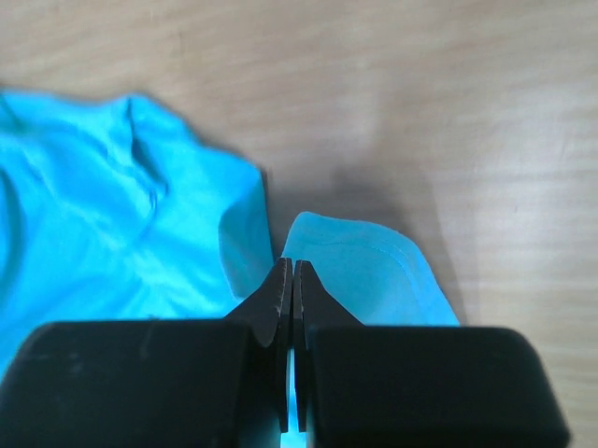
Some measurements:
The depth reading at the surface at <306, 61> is 234mm.
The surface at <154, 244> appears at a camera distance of 308mm.
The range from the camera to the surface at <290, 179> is 266mm.
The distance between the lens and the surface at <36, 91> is 307mm.
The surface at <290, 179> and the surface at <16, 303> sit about 331mm from each other.
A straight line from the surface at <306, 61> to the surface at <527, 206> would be 166mm long.
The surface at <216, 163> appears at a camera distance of 272mm.
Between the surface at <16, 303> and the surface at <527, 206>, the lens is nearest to the surface at <527, 206>.
